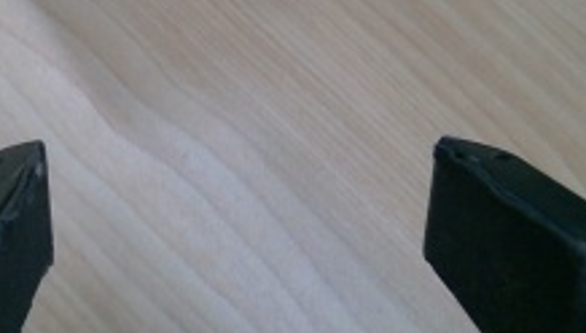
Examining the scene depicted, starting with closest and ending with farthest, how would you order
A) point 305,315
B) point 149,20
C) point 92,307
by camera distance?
point 92,307, point 305,315, point 149,20

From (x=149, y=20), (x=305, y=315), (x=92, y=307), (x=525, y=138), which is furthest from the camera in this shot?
(x=525, y=138)

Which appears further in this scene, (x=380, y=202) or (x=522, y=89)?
(x=522, y=89)

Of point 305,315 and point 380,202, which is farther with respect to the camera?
point 380,202

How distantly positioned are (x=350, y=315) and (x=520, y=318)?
0.105 meters

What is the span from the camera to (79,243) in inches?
6.45

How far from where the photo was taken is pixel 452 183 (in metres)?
0.097

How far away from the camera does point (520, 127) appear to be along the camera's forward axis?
241 millimetres

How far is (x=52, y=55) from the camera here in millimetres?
185

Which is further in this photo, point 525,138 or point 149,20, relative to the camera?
point 525,138

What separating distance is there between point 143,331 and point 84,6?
0.373ft

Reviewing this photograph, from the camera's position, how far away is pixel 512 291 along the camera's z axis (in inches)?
3.35

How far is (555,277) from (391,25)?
0.179m

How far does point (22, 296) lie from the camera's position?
0.257 ft

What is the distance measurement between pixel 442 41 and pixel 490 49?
0.072 ft

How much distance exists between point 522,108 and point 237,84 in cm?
11.6

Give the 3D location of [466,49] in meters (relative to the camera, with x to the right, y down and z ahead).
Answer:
(0.069, -0.048, 0.250)

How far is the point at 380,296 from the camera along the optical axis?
0.192m

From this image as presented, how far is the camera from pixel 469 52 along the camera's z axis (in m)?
0.250

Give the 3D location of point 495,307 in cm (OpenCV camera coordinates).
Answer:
(2.8, 2.0, 8.9)

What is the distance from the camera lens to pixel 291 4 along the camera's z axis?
22.9cm

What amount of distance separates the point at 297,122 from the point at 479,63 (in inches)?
3.46

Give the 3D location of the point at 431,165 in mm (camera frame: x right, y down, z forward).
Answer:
(48, -1, 218)
